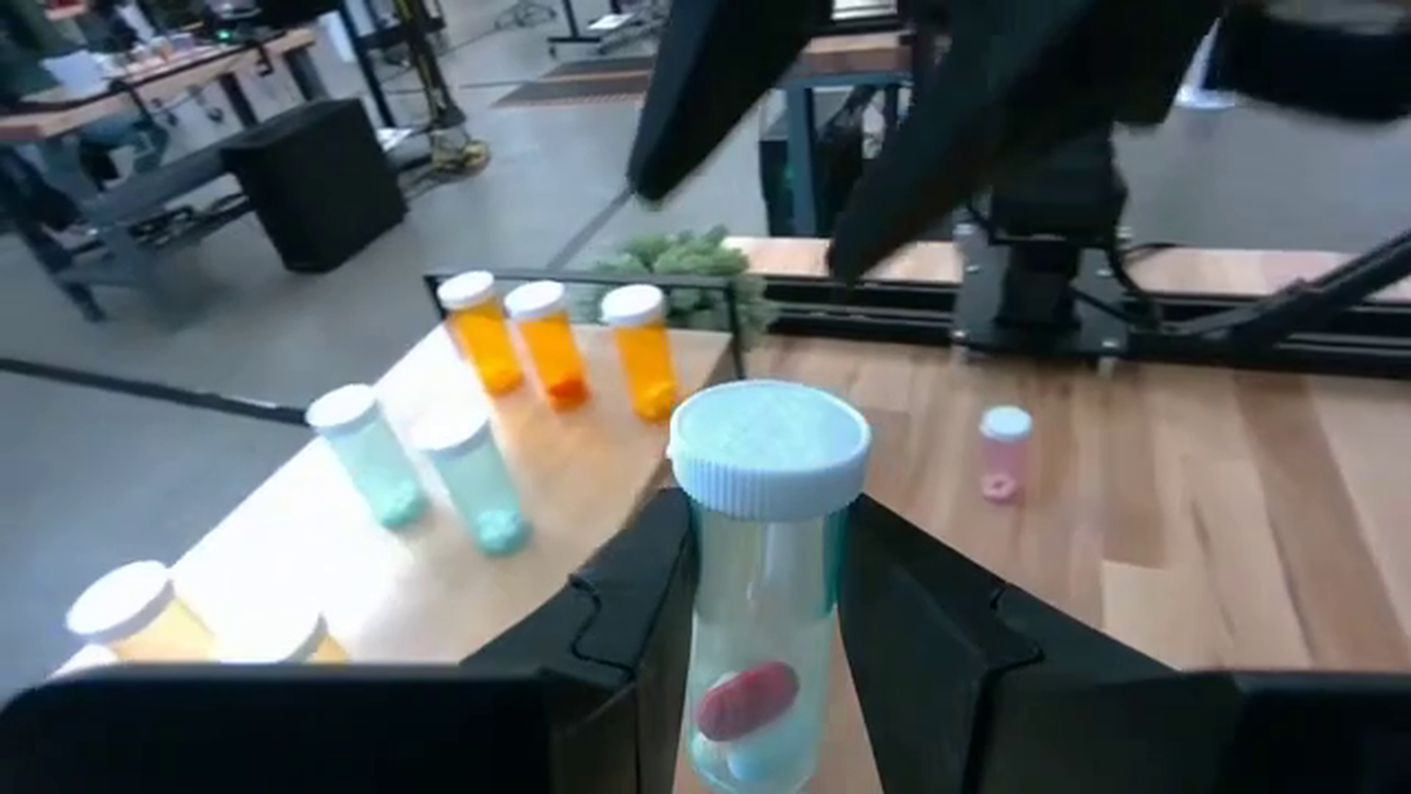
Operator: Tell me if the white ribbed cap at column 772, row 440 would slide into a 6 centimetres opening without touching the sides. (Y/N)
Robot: Y
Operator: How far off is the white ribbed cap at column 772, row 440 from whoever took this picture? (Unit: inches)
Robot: 3.8 inches
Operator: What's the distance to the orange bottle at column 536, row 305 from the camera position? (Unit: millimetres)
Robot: 330 millimetres
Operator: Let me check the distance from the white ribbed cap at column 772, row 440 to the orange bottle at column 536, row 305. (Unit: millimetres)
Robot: 254 millimetres
